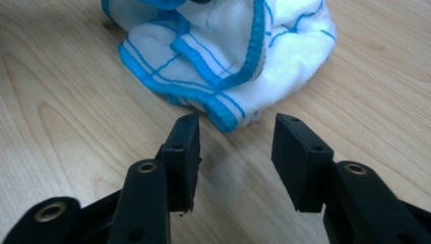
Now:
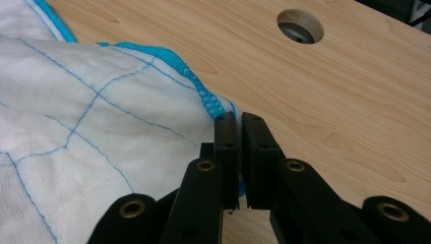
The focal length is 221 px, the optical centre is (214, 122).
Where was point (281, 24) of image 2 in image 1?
out of view
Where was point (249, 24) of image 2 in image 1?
out of view
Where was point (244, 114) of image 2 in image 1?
on the gripper
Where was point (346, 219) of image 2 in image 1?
on the gripper
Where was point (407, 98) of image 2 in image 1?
out of view
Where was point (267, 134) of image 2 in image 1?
on the gripper
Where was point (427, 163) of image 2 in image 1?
out of view
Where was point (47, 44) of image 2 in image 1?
out of view
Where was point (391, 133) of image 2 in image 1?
out of view
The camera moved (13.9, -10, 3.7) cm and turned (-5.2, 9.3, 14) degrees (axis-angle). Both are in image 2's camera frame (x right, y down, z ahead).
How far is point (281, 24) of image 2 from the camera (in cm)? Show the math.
Same point in image 1: out of view, so can't triangulate
Estimated depth ≈ 23.5 cm
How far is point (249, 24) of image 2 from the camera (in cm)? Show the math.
Same point in image 1: out of view, so can't triangulate
Estimated depth ≈ 21.0 cm
